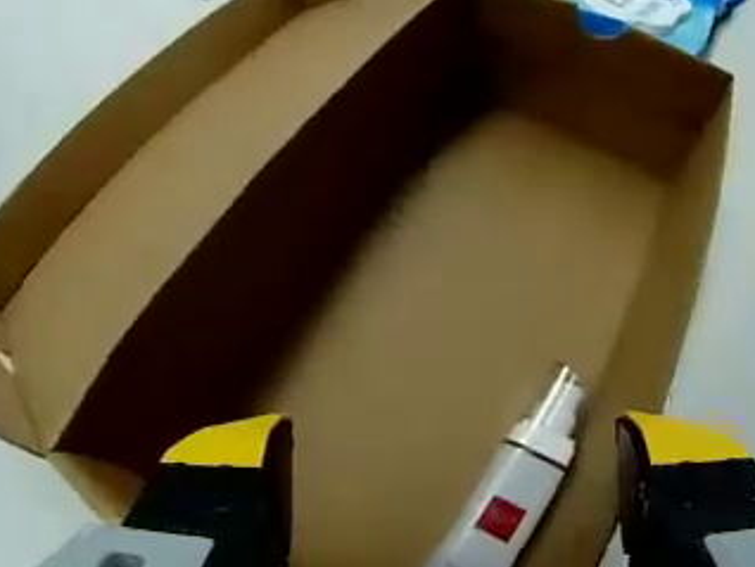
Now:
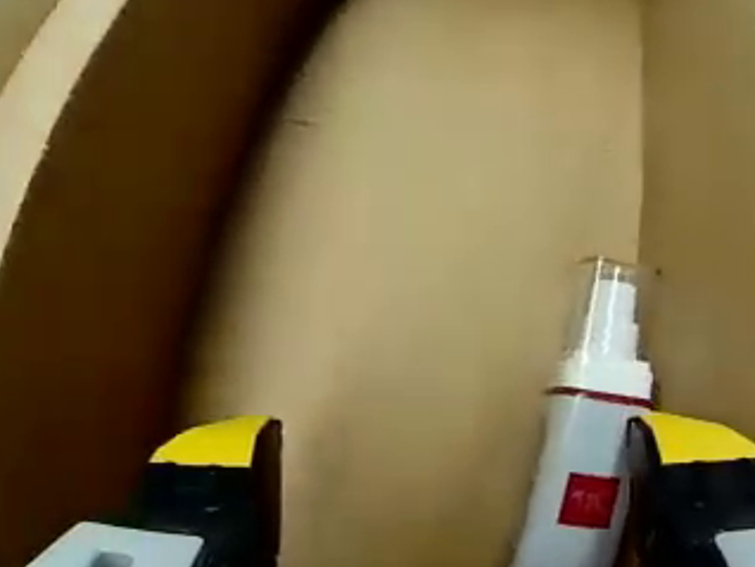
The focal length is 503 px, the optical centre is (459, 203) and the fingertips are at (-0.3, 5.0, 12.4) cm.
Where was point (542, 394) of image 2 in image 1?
[499, 450]
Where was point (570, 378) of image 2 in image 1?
[517, 435]
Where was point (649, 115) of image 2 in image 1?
[642, 277]
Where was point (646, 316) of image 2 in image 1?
[584, 413]
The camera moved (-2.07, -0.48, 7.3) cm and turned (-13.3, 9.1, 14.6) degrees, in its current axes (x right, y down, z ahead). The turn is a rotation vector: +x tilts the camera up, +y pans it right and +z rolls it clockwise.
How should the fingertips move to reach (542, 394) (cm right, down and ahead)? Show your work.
Same point in image 1: (499, 450)
Lens distortion: too large to triangulate
Estimated depth ≈ 15.1 cm
Right of the camera ≈ 2.7 cm
Down from the camera ≈ 6.1 cm
From the fingertips = (right, down, depth) - fingertips = (2.7, 6.1, 15.1) - (-0.3, 5.0, 12.4) = (3.0, 1.1, 2.7) cm
Between the fingers? no
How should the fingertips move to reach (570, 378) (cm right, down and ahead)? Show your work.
Same point in image 1: (517, 435)
Lens distortion: significant, but it mostly cancels in the depth
Corrected for the turn = (517, 435) rotated by (13.3, -9.1, -14.6) degrees = (474, 294)
Shift in x = 474 - 570 = -96 px
Pixels from centre = 474 - 459 = 15 px
Depth = (focal length × move right - pixels from centre × move ahead) / shift = (503 × (-2.07) - 15 × 7.3) / (-96) = (-1041.21 - 109.5) / (-96) = -1150.71 / (-96) = 12.0 cm
Right of the camera ≈ 2.8 cm
Down from the camera ≈ 4.5 cm
From the fingertips = (right, down, depth) - fingertips = (2.8, 4.5, 12.0) - (-0.3, 5.0, 12.4) = (3.1, -0.5, -0.4) cm
Between the fingers? maybe
